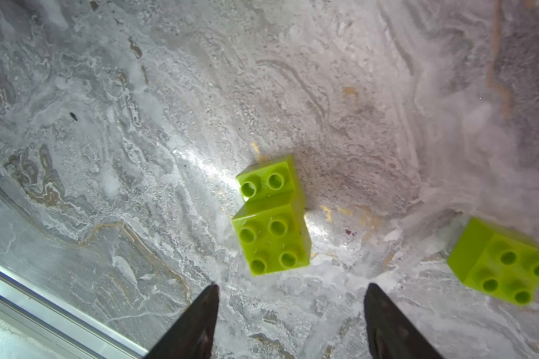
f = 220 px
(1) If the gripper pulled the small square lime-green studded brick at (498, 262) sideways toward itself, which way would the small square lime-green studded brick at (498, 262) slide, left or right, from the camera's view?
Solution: left
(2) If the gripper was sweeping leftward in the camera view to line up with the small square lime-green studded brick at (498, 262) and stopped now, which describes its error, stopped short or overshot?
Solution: overshot
